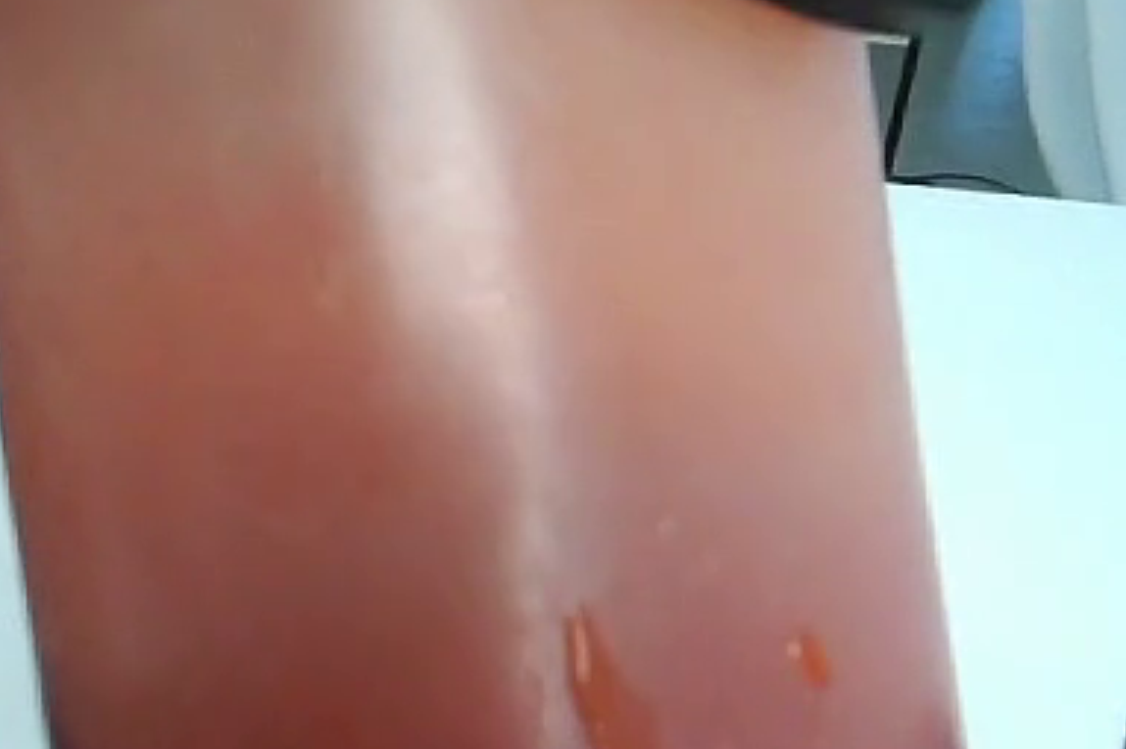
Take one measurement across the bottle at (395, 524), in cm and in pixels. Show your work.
Physical span ≈ 5.8 cm
Edge pixels: (27, 579), (914, 448)
Span in the image = sqrt((914 - 27)^2 + (579 - 448)^2) = 897 px
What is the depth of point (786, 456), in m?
0.087
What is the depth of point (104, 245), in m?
0.083
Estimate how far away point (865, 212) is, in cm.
9.7
